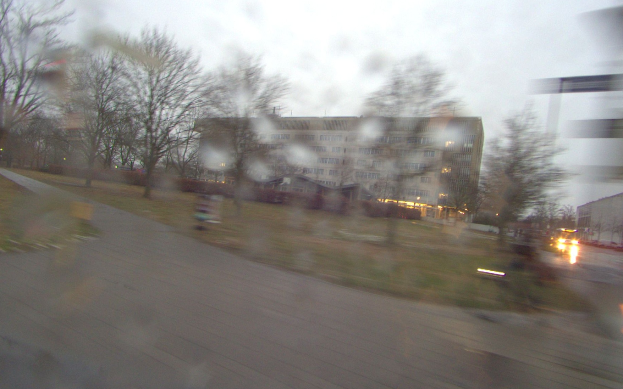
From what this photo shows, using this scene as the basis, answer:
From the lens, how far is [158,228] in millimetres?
10663

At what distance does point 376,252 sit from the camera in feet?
43.5

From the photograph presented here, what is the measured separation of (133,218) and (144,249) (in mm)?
5668

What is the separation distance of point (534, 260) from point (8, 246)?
9.46 meters

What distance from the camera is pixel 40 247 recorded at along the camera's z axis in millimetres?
6502

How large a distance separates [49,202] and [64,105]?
12.4 meters

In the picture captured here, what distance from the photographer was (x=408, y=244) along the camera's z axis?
19991mm

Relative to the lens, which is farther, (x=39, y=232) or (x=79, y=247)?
(x=39, y=232)

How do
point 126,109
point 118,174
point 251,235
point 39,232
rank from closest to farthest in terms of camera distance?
point 126,109
point 39,232
point 251,235
point 118,174

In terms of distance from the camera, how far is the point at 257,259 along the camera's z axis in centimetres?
813

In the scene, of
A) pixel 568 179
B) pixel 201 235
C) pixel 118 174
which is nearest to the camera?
pixel 201 235

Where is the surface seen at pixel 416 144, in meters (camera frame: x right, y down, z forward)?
(5.23, -2.42, 17.70)

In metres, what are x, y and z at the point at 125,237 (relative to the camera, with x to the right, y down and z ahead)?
(-4.60, 1.03, 8.53)

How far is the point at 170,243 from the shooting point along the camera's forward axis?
8.61m

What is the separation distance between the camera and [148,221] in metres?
11.8

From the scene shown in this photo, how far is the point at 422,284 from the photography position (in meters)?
8.16

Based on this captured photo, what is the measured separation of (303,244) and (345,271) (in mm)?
3762

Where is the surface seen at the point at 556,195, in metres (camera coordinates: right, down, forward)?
(13.65, 0.06, 19.75)

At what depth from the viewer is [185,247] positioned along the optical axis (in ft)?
27.5

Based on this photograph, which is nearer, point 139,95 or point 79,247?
point 139,95

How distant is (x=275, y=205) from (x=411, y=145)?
2813 cm

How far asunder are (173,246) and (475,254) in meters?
15.9
